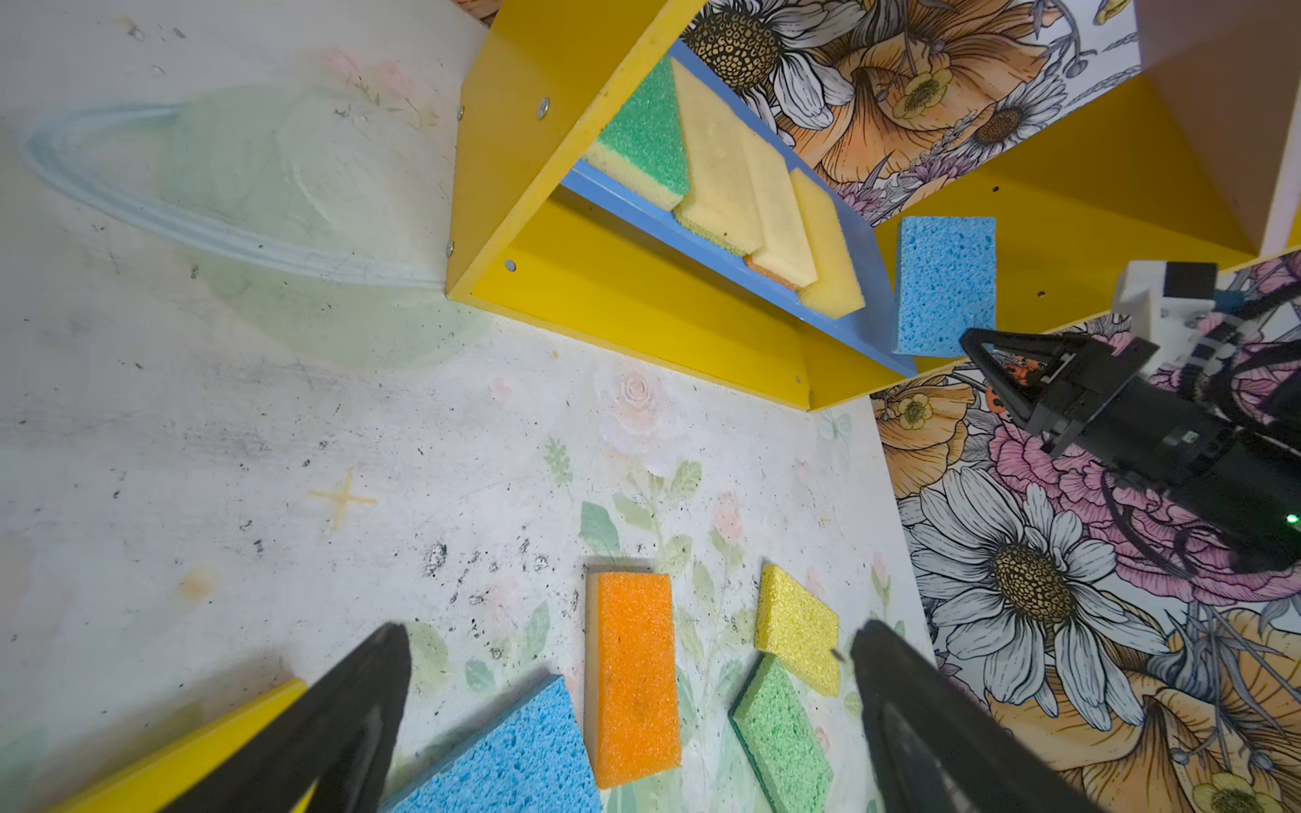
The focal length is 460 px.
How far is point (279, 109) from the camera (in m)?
0.288
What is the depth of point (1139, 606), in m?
0.592
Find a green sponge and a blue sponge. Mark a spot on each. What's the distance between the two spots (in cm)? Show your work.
Green sponge: at (770, 721), depth ~ 38.1 cm
Blue sponge: at (946, 246), depth ~ 40.7 cm
Gap across the image ~ 41.2 cm
Depth gap = 40.7 - 38.1 = 2.6 cm
Distance = sqrt(gap across the image**2 + depth gap**2) = sqrt(41.2**2 + 2.6**2) = 41.3 cm
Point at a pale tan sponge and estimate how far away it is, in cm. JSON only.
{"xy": [833, 295], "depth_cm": 37.2}
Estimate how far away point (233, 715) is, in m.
0.182
